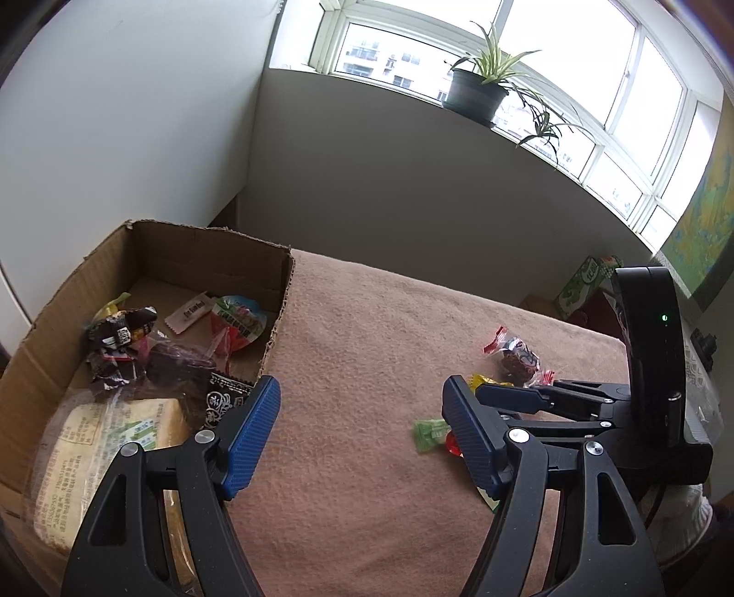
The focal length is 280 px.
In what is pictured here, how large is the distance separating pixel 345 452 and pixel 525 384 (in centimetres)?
18.8

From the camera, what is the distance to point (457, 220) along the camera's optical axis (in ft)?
2.356

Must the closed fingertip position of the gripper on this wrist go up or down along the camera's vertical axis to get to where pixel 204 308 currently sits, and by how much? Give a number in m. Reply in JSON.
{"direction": "up", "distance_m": 0.032}

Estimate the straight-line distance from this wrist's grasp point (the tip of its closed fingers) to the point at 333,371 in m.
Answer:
0.086

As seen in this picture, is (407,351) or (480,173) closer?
(407,351)

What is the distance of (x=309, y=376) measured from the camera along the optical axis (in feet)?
0.669

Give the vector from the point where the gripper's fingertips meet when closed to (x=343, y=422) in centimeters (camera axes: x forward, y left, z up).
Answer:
(5.5, 1.3, -4.7)

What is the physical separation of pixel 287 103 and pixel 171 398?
64.8cm

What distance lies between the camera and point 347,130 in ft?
1.856

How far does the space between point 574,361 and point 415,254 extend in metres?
0.560

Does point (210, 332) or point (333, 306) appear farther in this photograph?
point (333, 306)

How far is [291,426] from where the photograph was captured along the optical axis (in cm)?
17.3

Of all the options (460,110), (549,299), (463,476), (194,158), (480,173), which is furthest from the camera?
(549,299)

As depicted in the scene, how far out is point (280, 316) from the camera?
0.515 feet

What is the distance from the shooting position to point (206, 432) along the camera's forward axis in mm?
73

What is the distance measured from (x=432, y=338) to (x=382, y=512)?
167 millimetres

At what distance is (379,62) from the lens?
0.972 metres

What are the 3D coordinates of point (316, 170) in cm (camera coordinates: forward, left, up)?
(63.3, 11.1, 33.2)

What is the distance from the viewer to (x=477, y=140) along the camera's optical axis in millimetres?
561

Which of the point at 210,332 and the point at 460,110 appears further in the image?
the point at 460,110

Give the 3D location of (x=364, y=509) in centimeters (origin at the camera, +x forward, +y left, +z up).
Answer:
(14.4, -0.2, -12.8)

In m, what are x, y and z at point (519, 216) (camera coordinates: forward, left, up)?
(0.691, -0.451, 0.255)

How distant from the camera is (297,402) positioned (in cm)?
18.7

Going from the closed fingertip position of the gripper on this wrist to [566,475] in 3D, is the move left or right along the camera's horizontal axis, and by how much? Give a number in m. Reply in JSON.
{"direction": "right", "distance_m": 0.060}

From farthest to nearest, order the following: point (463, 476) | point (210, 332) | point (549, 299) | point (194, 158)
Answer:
point (549, 299), point (194, 158), point (210, 332), point (463, 476)

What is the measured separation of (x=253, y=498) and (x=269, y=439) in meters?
0.042

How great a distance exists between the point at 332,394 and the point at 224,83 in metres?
0.522
